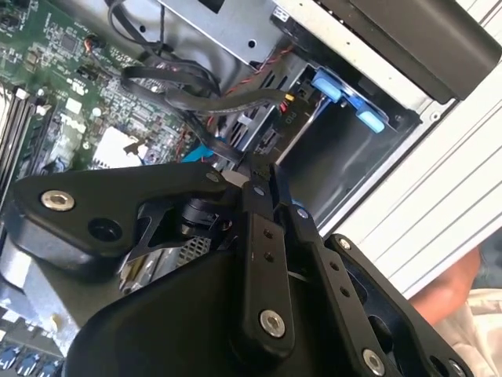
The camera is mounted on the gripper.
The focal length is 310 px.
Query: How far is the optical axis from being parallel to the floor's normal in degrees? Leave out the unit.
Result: 28
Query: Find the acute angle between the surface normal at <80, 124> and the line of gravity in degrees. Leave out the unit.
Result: 3
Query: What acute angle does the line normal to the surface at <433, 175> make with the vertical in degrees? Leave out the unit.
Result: 0
